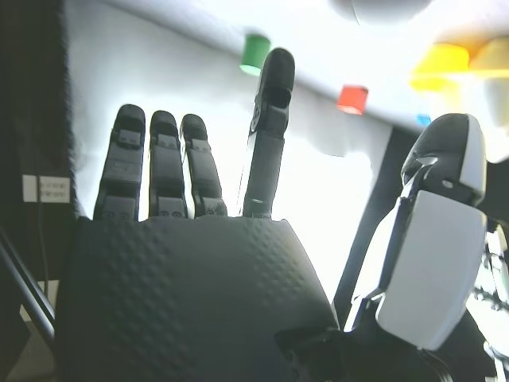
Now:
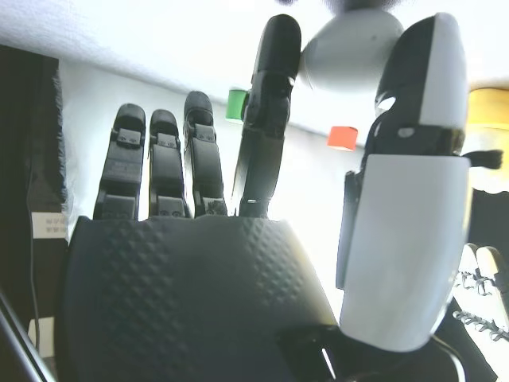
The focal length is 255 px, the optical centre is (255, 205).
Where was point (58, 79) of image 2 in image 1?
[66, 17]
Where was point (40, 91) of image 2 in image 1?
[46, 30]
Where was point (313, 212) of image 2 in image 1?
[316, 178]
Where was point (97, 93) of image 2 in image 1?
[107, 34]
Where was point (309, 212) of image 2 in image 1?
[312, 177]
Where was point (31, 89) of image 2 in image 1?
[37, 26]
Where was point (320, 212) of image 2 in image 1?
[323, 178]
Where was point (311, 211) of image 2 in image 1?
[314, 176]
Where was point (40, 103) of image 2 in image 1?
[46, 43]
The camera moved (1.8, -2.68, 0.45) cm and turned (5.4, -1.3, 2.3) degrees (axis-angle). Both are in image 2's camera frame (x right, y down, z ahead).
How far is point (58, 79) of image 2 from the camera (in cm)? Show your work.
Match in image 1: (66, 17)
Lens distortion: too large to triangulate
Depth ≈ 27.2 cm
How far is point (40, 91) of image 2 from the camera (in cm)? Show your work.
Match in image 1: (46, 30)
Lens distortion: too large to triangulate
Depth ≈ 27.5 cm
